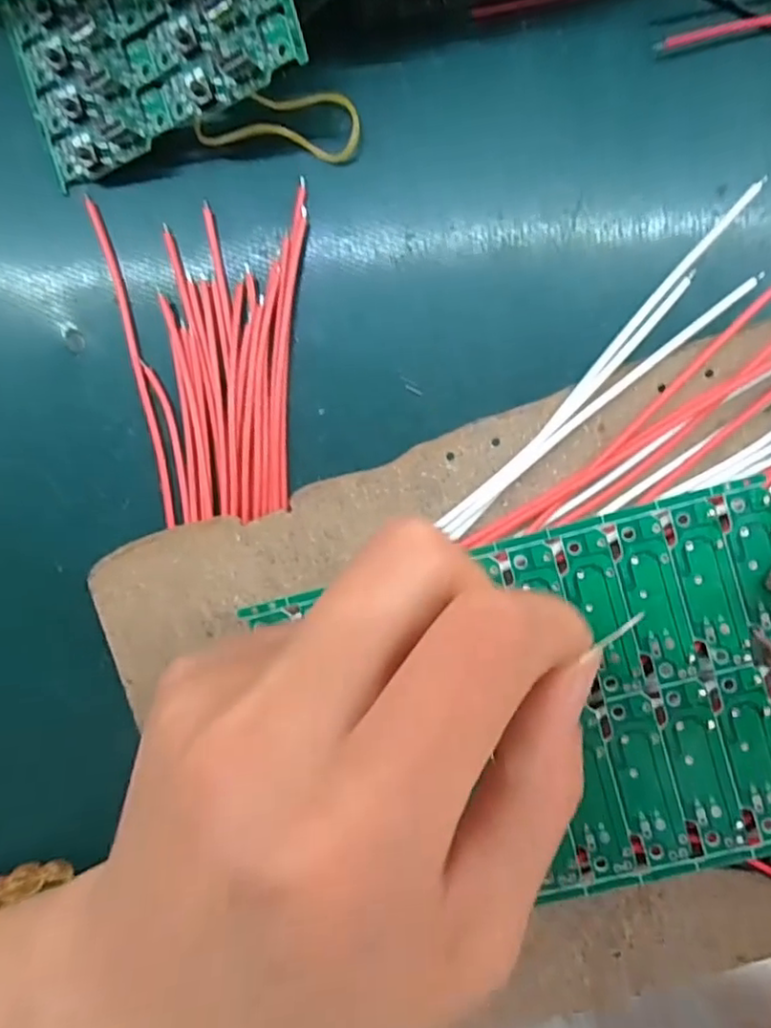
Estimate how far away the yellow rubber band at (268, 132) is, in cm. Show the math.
Opposite edges: (195, 126), (359, 148)
True span ≈ 5.0 cm
Apparent span = sqrt((359 - 195)^2 + (148 - 126)^2) = 165 px
Focal length ≈ 630 px
Depth = focal length * true span / apparent span = 630 * 5.0 / 165 = 19.1 cm
